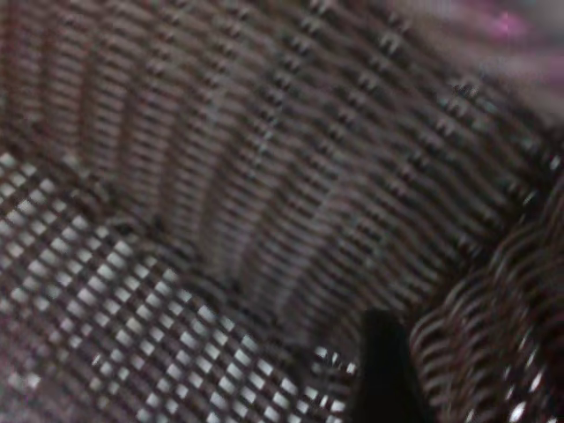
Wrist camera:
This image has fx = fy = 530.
1. Checking: how far is the spot at pixel x=519, y=39 from my camera right now in millimetres? A rough figure will do.
146 mm.
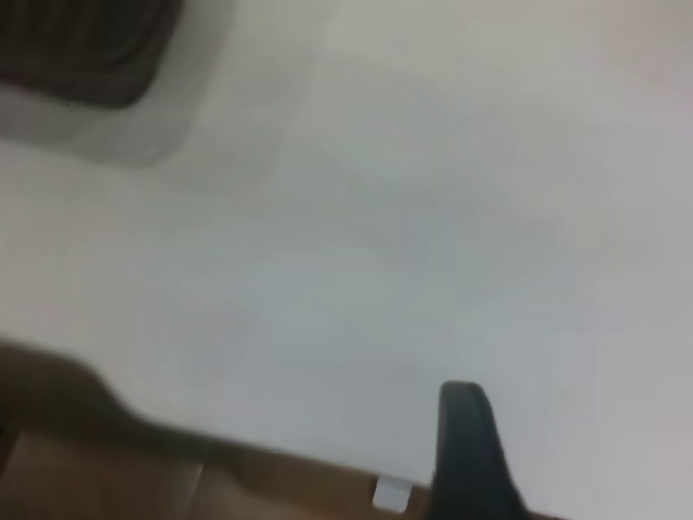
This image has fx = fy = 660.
2. Checking: how far is the spot at pixel x=40, y=67 from my camera right now in millimetres? A rough figure will do.
357 mm.
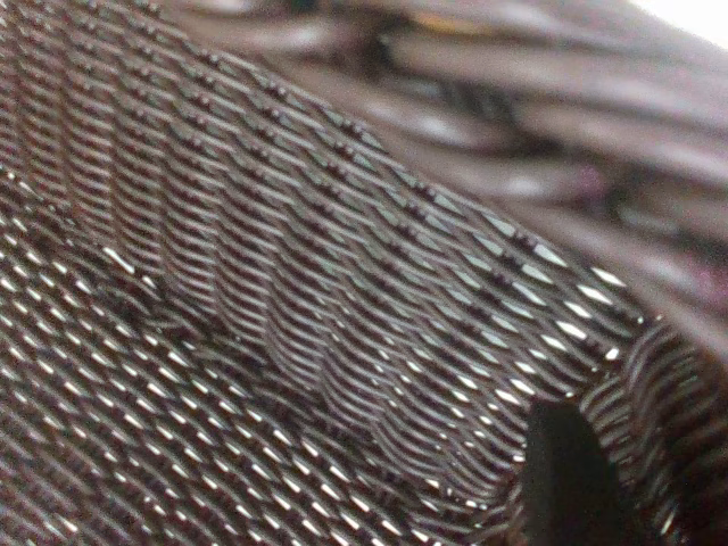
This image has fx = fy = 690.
3. Checking: how far is the spot at pixel x=556, y=498 from my camera right now in millimetres? A rough figure will do.
94 mm.
